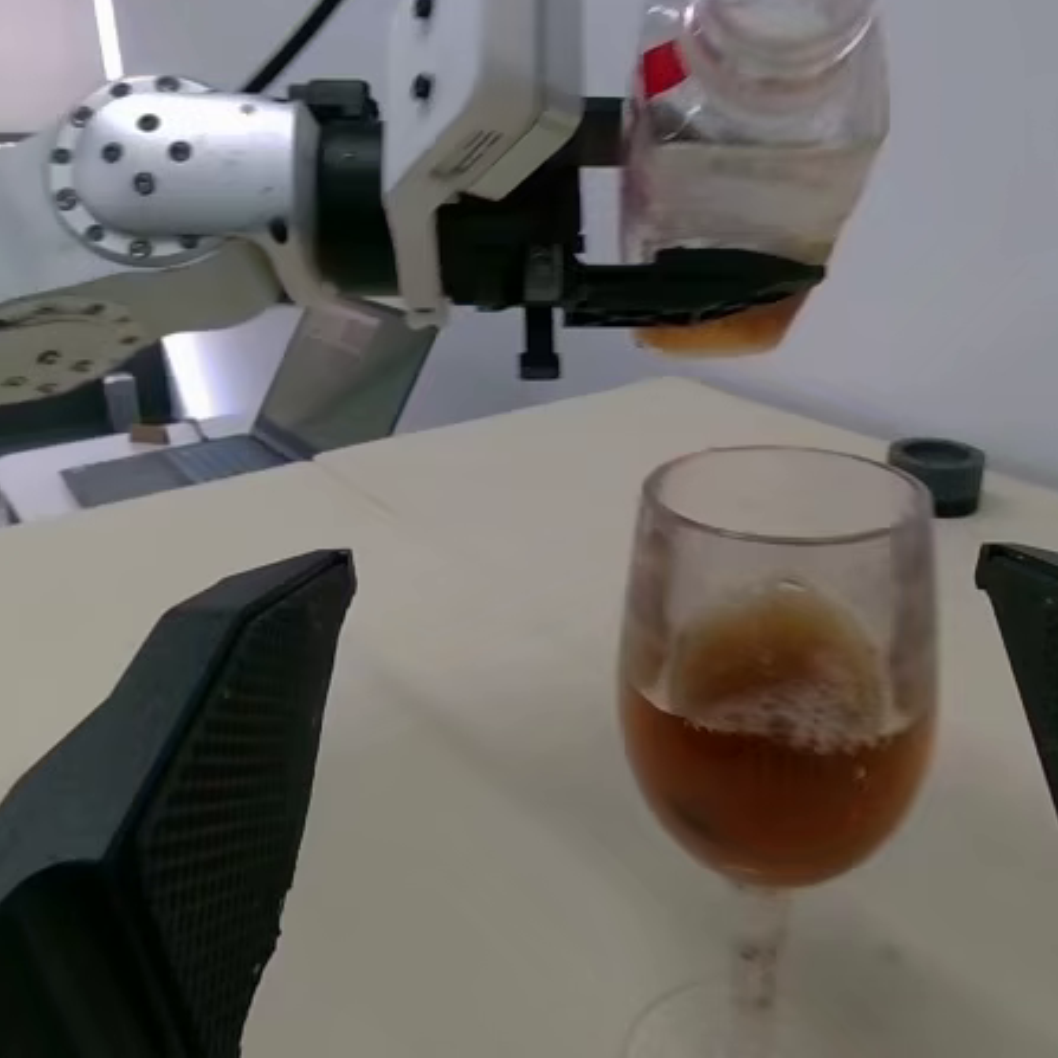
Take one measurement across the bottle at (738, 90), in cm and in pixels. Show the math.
Physical size ≈ 5.3 cm
Edge pixels: (633, 88), (887, 94)
Apparent size = √((887 − 633)² + (94 − 88)²) = 254 px
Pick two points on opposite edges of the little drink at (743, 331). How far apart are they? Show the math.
Physical size ≈ 4.0 cm
Edge pixels: (653, 351), (794, 320)
Apparent size = √((794 − 653)² + (351 − 320)²) = 144 px
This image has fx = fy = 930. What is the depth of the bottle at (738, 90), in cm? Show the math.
Distance from the camera = focal length × physical size ÷ apparent size = 930 × 5.3 ÷ 254 = 19.4 cm
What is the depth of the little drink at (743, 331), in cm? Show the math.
Distance from the camera = focal length × physical size ÷ apparent size = 930 × 4.0 ÷ 144 = 25.8 cm
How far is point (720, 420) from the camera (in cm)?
77.6
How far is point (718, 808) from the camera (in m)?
0.184
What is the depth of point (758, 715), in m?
0.177
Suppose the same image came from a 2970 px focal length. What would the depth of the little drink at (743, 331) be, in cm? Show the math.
Distance from the camera = focal length × physical size ÷ apparent size = 2970 × 4.0 ÷ 144 = 82.5 cm
